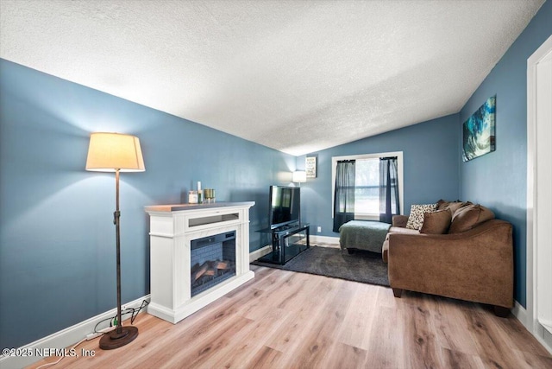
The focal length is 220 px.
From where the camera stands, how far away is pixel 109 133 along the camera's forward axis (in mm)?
1631

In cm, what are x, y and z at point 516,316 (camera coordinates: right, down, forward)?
(209, 115, 193)

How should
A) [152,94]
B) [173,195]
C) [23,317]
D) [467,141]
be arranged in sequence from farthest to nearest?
[467,141] → [173,195] → [152,94] → [23,317]

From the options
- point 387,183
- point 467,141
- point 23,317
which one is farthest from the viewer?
point 387,183

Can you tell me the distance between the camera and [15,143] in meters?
1.44

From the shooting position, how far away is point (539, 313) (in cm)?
165

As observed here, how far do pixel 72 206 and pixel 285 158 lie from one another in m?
3.72

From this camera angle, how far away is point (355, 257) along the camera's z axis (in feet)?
12.5

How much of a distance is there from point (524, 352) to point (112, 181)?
336cm

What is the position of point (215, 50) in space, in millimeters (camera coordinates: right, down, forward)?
(-431, -948, 1571)

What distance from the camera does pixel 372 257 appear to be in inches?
150

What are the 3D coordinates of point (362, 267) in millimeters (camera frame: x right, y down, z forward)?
(1281, 1223, 3275)

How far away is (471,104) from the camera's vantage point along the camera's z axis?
323cm

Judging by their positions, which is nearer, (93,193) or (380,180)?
(93,193)

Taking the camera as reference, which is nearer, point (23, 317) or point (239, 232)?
point (23, 317)

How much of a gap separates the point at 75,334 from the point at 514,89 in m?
4.20

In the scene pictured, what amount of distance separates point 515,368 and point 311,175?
3.97m

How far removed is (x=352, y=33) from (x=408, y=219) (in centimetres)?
332

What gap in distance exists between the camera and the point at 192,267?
223 centimetres

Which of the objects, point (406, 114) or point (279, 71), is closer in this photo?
point (279, 71)

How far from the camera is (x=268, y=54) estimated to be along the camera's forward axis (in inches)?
66.5

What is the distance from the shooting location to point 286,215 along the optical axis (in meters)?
3.97

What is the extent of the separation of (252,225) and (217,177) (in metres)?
1.12
